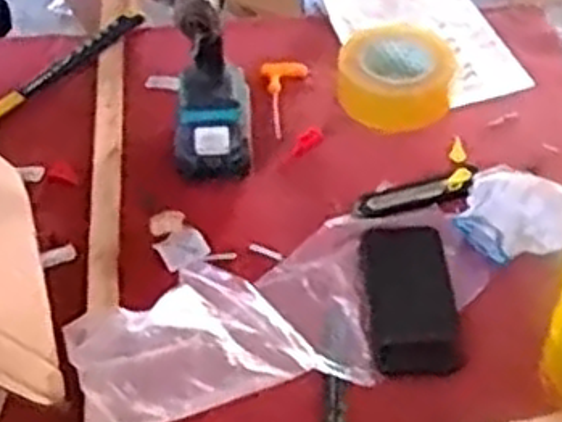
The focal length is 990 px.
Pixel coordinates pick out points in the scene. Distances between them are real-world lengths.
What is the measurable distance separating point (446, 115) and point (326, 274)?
10.78 inches

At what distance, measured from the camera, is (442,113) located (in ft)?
3.53

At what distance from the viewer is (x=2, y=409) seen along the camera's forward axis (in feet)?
2.75

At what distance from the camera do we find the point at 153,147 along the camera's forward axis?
1.06 meters

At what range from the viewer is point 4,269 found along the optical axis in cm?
81.7

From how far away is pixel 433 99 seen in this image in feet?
3.52

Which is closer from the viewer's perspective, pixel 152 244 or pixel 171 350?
pixel 171 350

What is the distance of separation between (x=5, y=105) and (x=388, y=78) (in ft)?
1.39

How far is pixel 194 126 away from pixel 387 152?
0.709 feet

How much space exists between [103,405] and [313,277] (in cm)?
22.8

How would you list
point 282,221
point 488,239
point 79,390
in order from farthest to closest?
1. point 282,221
2. point 488,239
3. point 79,390

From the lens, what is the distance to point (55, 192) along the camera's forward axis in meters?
1.01

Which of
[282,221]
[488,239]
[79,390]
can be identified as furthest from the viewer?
[282,221]

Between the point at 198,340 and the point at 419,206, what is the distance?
276 mm

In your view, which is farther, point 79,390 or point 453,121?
point 453,121

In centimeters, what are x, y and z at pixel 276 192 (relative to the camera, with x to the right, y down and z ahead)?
(-0.5, -2.0, 104.4)

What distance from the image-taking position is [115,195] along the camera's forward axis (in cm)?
100.5

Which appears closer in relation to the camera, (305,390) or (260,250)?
(305,390)

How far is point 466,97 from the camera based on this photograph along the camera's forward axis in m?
1.10

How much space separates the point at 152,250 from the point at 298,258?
14.3cm

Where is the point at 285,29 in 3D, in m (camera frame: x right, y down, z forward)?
(0.006, -0.239, 1.298)

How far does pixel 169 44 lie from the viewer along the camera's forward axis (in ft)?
3.87

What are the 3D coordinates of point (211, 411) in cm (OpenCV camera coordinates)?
(-5.6, 16.3, 81.5)
